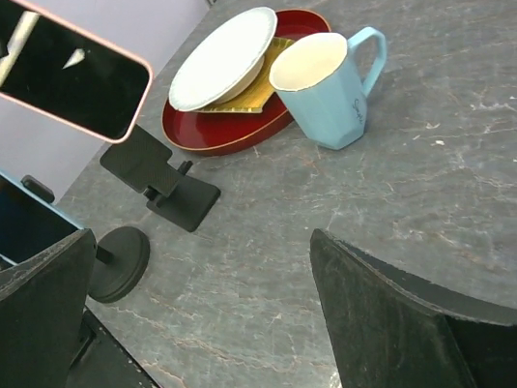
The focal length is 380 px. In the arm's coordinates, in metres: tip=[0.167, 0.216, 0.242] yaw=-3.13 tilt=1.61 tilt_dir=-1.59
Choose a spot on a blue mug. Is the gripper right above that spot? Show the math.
Blue mug: at (315, 77)
Spot straight below the gripper: (364, 381)
Error right in the picture ≈ 0.054 m (as if seen from straight overhead; perspective puts the point's pixel left of the landing spot)
Error up in the picture ≈ 0.231 m
Picture right, in the arm's axes = (cos(yaw), sin(yaw)) = (cos(-3.13), sin(-3.13)) = (-1.000, -0.012)
Picture up, in the arm's axes = (-sin(yaw), cos(yaw)) = (0.012, -1.000)
Move = error right · picture right + error up · picture up = 0.054 · (-1.000, -0.012) + 0.231 · (0.012, -1.000) = (-0.051, -0.232) m
Goal = tip + move = (0.167, 0.216) + (-0.051, -0.232) = (0.116, -0.016) m
Distance to move = √((-0.051)² + (-0.232)²) = 0.238 m
Lined up (within 0.02 m)? 0.238 ≥ 0.02, so no
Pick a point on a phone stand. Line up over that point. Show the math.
Phone stand: at (182, 198)
Spot straight below the gripper: (364, 381)
Error right in the picture ≈ -0.174 m
Error up in the picture ≈ 0.261 m
Picture right, in the arm's axes = (cos(yaw), sin(yaw)) = (cos(-3.13), sin(-3.13)) = (-1.000, -0.012)
Picture up, in the arm's axes = (-sin(yaw), cos(yaw)) = (0.012, -1.000)
Move = error right · picture right + error up · picture up = -0.174 · (-1.000, -0.012) + 0.261 · (0.012, -1.000) = (0.177, -0.259) m
Goal = tip + move = (0.167, 0.216) + (0.177, -0.259) = (0.344, -0.043) m
Distance to move = √(0.177² + (-0.259)²) = 0.314 m
Lined up before moving (within 0.02 m)? 0.314 ≥ 0.02, so no
